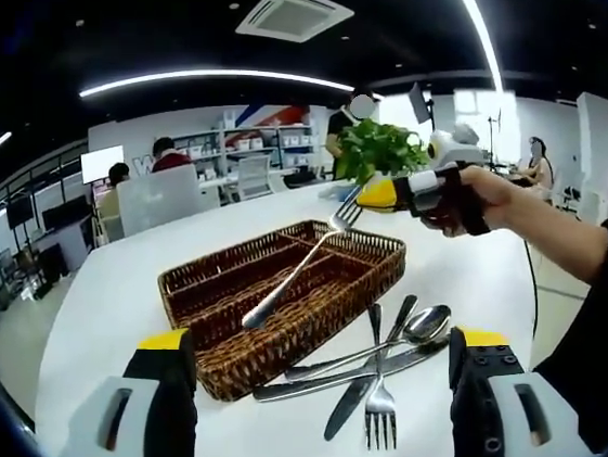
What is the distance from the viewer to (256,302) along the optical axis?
10.79 inches

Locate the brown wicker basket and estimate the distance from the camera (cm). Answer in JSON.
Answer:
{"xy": [271, 360], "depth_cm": 19.1}

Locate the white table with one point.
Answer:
(108,293)

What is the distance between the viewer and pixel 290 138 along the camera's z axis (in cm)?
500.4

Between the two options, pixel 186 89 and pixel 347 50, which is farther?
pixel 186 89

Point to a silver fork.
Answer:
[298,268]

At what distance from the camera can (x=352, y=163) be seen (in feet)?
2.451

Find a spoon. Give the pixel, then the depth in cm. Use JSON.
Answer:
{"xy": [424, 321], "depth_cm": 22.2}

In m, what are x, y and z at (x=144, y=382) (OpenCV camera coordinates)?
(-0.058, 0.054, 0.053)

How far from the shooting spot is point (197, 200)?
1069 mm

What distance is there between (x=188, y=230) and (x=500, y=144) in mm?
4084

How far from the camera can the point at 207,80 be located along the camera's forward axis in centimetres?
326.6

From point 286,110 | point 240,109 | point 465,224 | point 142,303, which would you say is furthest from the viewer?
point 286,110

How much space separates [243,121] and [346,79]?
7.690 ft

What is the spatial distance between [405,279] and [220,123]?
499.3 cm

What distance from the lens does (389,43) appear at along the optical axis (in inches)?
93.79

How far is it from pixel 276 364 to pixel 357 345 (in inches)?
3.58

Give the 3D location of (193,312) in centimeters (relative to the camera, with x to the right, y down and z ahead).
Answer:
(-16.5, 12.2, 29.7)

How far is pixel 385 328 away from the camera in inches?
9.66

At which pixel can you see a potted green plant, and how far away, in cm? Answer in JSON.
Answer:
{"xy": [379, 149], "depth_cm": 66.8}

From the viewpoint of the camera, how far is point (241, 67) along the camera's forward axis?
2925 millimetres

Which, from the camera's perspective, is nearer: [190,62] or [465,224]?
[465,224]
